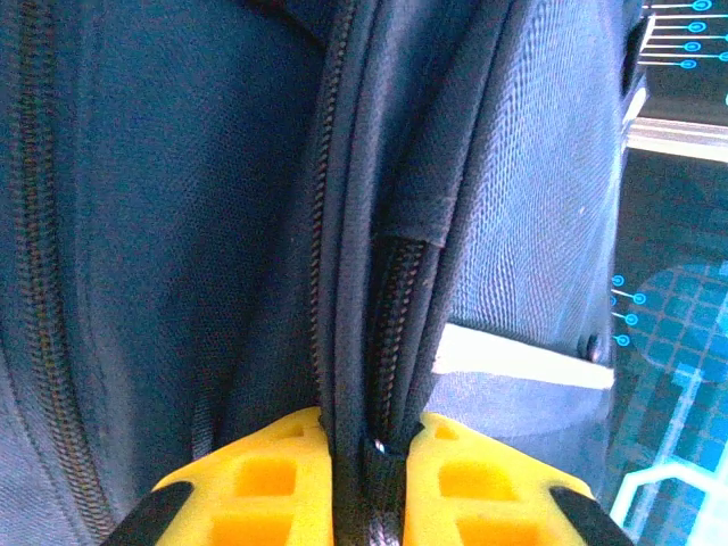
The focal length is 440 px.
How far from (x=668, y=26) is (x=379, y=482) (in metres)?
0.678

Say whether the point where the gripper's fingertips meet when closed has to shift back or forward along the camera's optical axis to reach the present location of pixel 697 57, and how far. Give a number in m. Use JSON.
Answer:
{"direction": "forward", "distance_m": 0.474}

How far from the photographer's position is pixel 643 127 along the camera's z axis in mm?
744

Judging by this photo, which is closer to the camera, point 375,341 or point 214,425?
point 375,341

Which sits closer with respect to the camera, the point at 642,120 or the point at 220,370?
the point at 220,370

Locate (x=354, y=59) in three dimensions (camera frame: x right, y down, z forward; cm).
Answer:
(-0.1, -3.3, 6.8)

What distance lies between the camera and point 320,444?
0.074 m

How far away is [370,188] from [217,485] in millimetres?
50

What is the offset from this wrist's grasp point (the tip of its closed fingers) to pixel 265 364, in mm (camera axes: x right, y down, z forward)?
(-23, -14, 3)

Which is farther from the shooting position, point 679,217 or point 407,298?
point 679,217

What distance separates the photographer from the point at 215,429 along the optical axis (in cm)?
10.9

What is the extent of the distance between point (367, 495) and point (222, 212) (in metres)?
0.064

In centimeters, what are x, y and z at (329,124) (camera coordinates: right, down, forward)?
(-0.6, -2.4, 7.1)

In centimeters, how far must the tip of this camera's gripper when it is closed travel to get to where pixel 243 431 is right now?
3.0

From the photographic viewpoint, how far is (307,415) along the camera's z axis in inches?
3.37

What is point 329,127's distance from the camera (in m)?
0.071

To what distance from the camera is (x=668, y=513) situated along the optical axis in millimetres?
655

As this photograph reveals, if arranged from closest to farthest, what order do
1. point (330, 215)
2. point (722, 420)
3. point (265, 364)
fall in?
point (330, 215) < point (265, 364) < point (722, 420)

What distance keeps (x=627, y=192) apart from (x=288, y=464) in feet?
2.794

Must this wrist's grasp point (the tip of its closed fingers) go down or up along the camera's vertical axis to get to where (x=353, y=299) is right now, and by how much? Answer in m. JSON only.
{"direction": "up", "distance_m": 0.030}

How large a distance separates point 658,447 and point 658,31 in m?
0.592

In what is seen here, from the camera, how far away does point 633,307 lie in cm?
72.6

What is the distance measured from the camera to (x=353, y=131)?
70 millimetres

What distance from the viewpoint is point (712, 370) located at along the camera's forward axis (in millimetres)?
661

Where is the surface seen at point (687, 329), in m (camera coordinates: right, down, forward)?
(0.506, 0.089, 0.685)

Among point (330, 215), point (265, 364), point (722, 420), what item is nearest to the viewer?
point (330, 215)

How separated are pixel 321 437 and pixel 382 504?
1.5 centimetres
